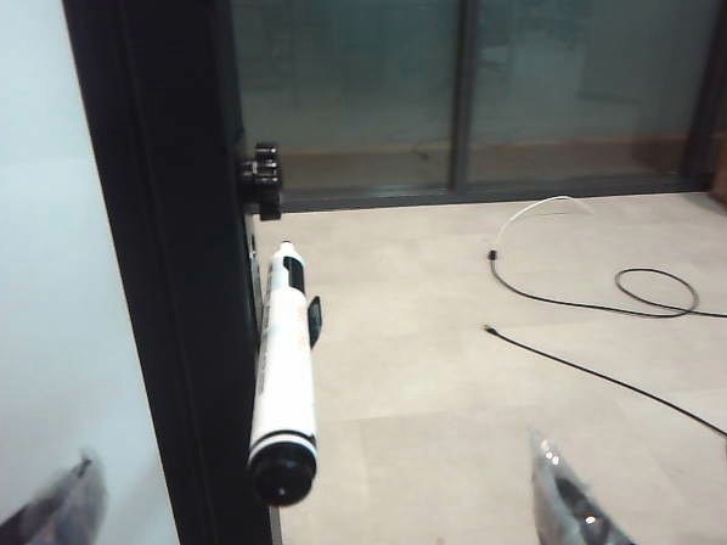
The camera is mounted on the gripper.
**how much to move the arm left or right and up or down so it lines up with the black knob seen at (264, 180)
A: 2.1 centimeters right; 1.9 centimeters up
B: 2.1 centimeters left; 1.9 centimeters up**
B

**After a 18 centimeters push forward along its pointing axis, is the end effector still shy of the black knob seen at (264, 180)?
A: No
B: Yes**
A

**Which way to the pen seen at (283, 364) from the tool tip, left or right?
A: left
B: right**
A

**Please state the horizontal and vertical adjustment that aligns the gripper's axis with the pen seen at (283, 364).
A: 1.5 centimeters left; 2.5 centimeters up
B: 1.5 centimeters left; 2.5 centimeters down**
B

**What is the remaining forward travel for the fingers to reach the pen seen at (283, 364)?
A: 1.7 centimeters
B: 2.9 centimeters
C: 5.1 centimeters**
C

